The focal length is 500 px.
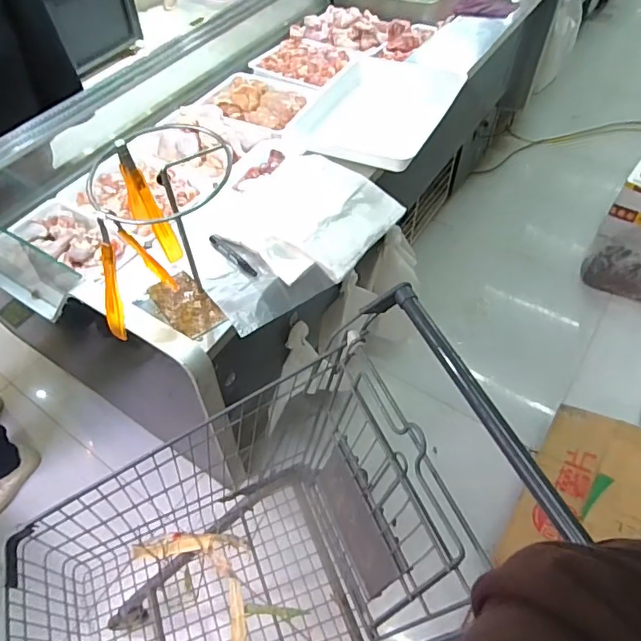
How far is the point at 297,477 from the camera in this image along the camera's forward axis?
1.133 metres

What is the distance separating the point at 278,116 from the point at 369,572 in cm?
144.1

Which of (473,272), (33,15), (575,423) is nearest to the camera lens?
(33,15)

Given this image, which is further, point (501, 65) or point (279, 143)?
point (501, 65)

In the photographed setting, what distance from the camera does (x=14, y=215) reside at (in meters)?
1.370

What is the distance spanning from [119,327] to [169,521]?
0.501 metres

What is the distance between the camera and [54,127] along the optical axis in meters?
1.485

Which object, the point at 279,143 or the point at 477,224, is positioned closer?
the point at 279,143

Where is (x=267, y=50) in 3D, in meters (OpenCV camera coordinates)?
(-0.218, -1.080, 1.965)

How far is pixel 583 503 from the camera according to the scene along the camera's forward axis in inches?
49.18

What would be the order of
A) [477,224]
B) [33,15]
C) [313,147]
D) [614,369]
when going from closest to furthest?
[313,147] < [33,15] < [614,369] < [477,224]

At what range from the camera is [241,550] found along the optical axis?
3.313ft

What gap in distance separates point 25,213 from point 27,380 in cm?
64.8

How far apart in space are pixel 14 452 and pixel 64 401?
10.40 inches

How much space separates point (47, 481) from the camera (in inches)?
57.97

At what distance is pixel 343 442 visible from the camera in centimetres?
85.3

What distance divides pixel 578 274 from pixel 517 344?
14.29 inches

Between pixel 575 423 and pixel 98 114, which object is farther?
pixel 98 114

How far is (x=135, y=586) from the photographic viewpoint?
95.5 centimetres

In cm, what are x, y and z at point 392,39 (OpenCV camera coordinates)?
(27.5, -110.2, 196.4)

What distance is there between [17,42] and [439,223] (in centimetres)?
169.4

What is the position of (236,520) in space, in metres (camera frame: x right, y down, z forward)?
(-0.185, 0.433, 1.073)

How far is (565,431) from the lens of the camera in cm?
146.3
